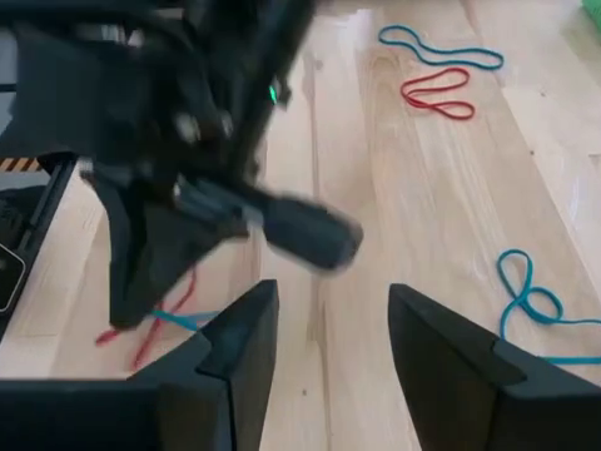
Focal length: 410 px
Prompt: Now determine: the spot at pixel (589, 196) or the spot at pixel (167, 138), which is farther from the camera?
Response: The spot at pixel (589, 196).

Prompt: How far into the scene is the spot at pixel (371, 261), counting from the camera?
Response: 30.2 centimetres.

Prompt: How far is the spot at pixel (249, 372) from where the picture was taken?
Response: 6.8 centimetres.

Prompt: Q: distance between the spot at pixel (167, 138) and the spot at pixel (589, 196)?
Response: 33.6 centimetres.

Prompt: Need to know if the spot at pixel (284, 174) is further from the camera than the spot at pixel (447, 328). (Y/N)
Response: Y.

